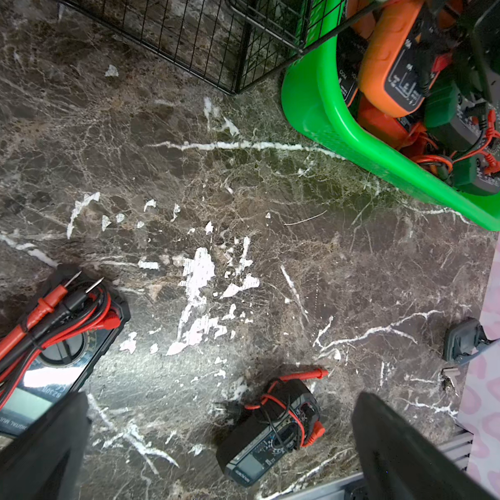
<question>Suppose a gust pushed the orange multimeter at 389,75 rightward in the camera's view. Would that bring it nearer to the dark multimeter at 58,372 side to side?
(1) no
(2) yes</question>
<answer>1</answer>
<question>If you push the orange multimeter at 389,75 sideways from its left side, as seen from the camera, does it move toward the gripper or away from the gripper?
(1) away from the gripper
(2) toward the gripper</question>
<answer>1</answer>
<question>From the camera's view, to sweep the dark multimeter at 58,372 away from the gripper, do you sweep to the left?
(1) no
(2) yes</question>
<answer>2</answer>
